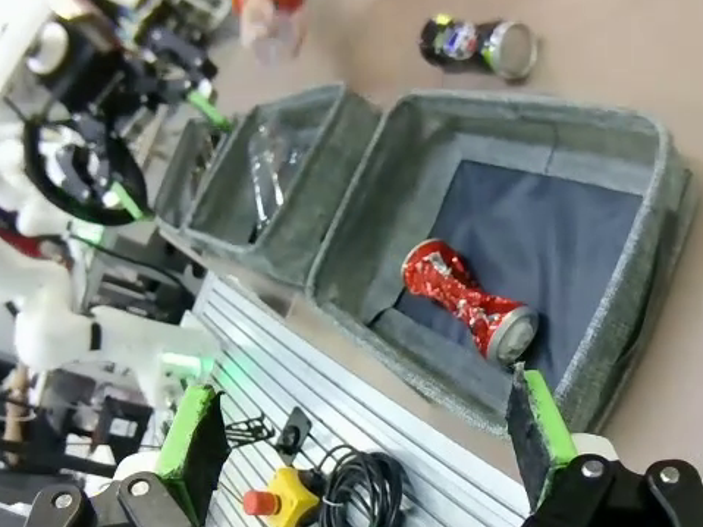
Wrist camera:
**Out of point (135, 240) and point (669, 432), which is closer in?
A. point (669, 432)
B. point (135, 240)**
A

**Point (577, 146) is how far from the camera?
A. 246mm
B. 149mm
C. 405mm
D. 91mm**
C

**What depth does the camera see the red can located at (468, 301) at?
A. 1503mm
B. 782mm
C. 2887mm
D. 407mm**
D

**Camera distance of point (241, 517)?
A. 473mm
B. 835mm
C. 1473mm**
B

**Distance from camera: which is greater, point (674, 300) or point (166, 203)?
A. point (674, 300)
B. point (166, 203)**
B

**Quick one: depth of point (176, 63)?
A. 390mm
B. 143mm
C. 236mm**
A

